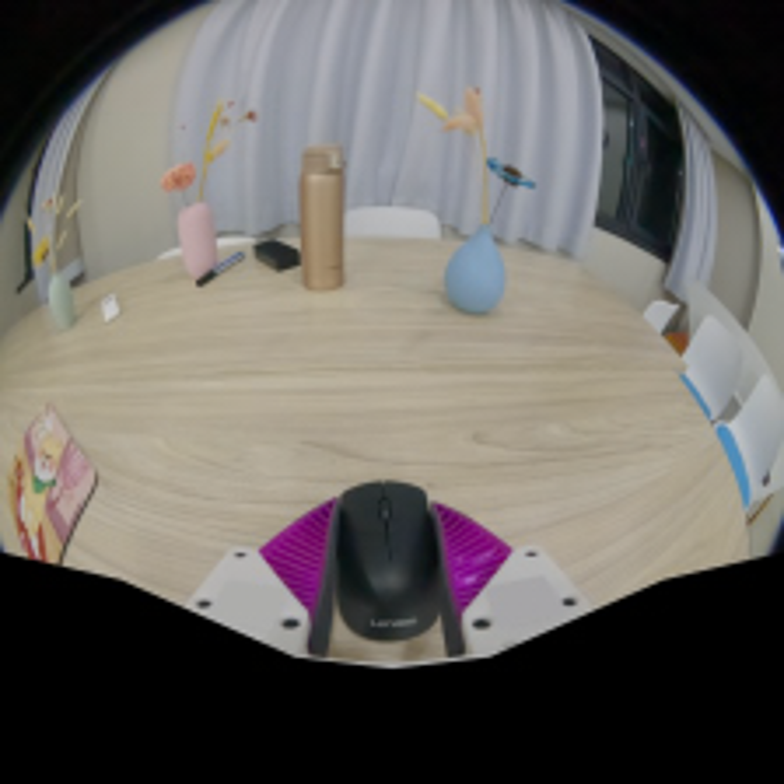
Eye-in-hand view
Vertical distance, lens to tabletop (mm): 199
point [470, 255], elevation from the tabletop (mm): 87
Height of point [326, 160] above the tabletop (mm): 196
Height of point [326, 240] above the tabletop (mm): 79
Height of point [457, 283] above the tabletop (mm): 48
